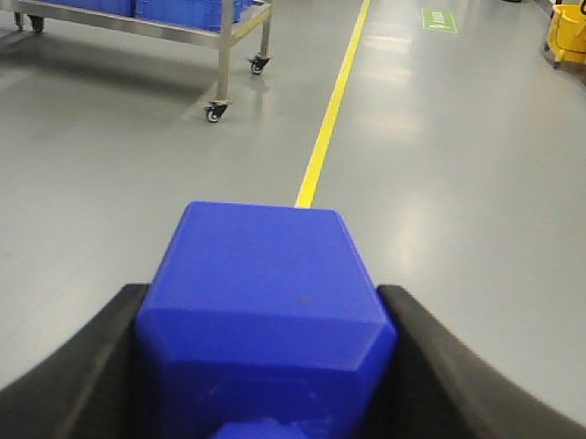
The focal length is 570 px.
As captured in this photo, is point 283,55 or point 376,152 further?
point 283,55

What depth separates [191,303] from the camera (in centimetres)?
10.0

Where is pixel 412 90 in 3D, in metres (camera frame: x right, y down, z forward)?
(0.661, -0.721, 3.190)

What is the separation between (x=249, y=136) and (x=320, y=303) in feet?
7.854

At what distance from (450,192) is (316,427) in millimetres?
2266

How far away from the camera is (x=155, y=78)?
2.882m

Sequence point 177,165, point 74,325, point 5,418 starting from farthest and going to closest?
point 177,165
point 74,325
point 5,418

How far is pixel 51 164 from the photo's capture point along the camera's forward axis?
6.813 feet

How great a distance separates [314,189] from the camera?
7.052 ft

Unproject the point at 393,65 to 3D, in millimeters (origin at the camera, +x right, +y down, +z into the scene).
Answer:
(620, -951, 3528)

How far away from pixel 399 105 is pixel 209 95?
3.216 feet

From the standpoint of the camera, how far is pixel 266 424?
91mm

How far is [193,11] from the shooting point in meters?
2.400

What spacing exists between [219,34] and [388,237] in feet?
3.683

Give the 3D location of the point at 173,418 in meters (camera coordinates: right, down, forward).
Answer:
(-0.019, 0.031, 0.092)

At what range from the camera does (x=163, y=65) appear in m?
3.050

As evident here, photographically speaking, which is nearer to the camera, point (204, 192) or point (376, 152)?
point (204, 192)

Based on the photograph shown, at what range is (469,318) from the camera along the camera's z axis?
1.665 metres

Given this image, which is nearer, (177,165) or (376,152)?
(177,165)

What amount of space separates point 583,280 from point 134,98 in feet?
6.483

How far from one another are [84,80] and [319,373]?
2936 mm

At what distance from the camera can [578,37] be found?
371.0 centimetres

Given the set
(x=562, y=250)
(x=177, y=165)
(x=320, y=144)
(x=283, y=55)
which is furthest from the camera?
(x=283, y=55)
